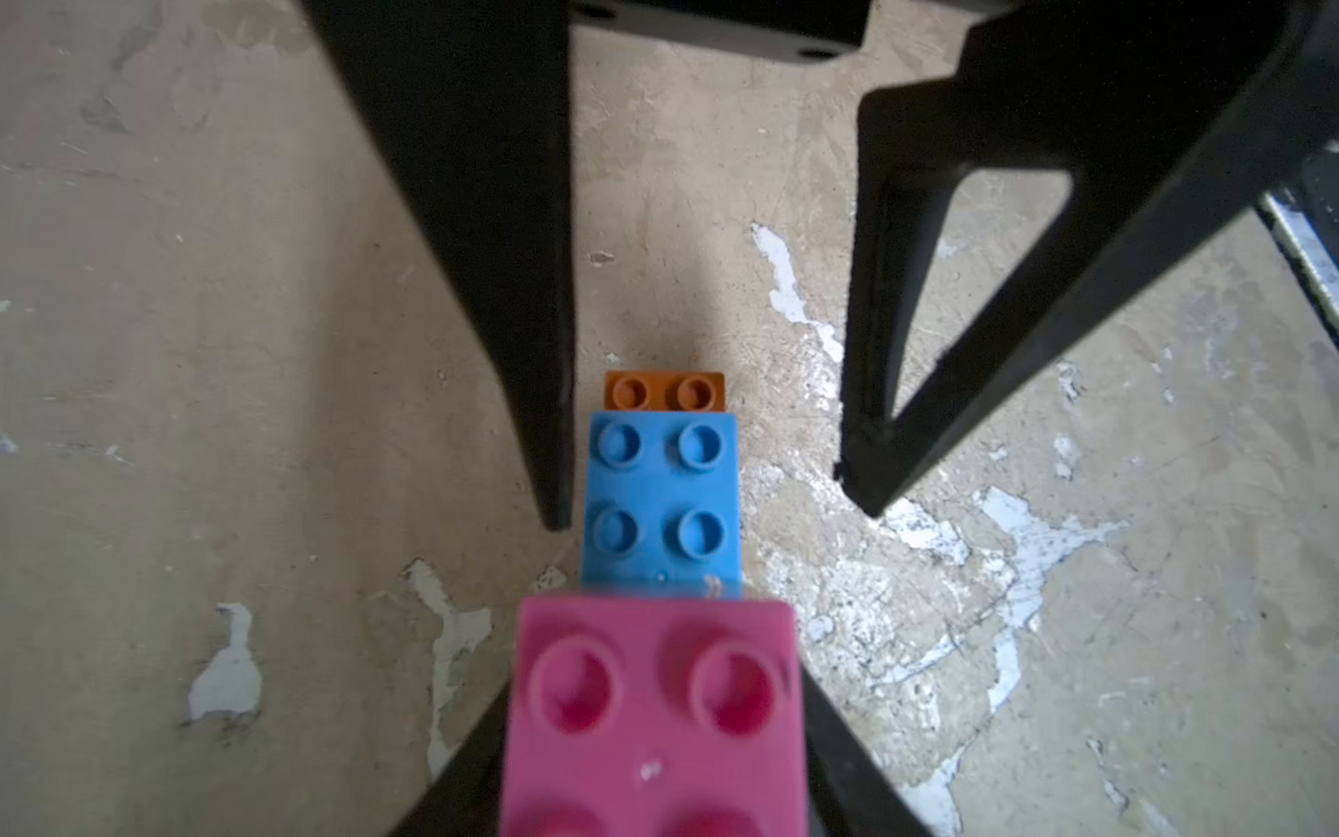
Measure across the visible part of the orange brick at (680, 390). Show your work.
True size: about 2.9 cm
Endpoints: (604, 389), (724, 392)
Size in the image = sqrt((724 - 604)^2 + (392 - 389)^2) = 120 px
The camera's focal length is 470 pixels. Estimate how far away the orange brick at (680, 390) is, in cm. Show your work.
Distance = focal length * true size / size in the image = 470 * 2.9 / 120 = 11.4 cm
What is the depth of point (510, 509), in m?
0.152
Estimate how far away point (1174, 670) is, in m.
0.137
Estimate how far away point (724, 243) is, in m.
0.177
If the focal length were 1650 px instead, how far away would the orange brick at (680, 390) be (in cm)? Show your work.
Distance = focal length * true size / size in the image = 1650 * 2.9 / 120 = 39.9 cm
